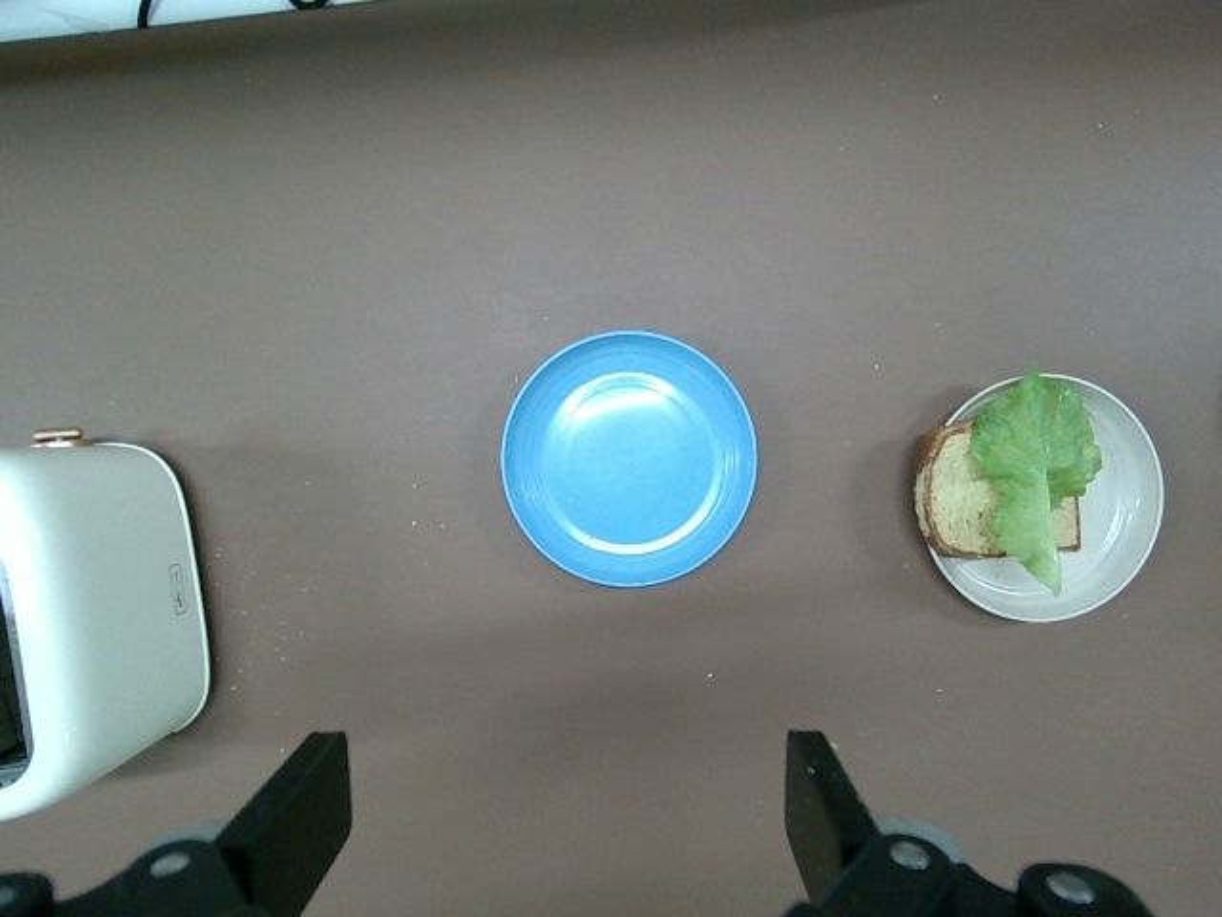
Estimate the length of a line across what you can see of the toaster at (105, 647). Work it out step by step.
True size ≈ 22.8 cm
Edge pixels: (105, 442), (105, 772)
Size in the image = 772 - 442 = 330 px
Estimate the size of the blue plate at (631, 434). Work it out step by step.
True size ≈ 20.0 cm
Edge pixels: (629, 331), (629, 585)
Size in the image = 585 - 331 = 254 px
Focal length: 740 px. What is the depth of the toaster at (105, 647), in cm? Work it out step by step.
Distance from the camera = focal length · true size / size in the image = 740 · 22.8 / 330 = 51.1 cm
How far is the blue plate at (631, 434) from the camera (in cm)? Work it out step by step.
Distance from the camera = focal length · true size / size in the image = 740 · 20.0 / 254 = 58.3 cm
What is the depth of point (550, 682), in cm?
60.4
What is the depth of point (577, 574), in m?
0.582
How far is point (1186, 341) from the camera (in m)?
0.609
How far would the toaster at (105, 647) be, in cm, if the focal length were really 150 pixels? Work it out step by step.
Distance from the camera = focal length · true size / size in the image = 150 · 22.8 / 330 = 10.4 cm
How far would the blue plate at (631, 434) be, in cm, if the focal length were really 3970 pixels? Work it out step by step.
Distance from the camera = focal length · true size / size in the image = 3970 · 20.0 / 254 = 312.6 cm
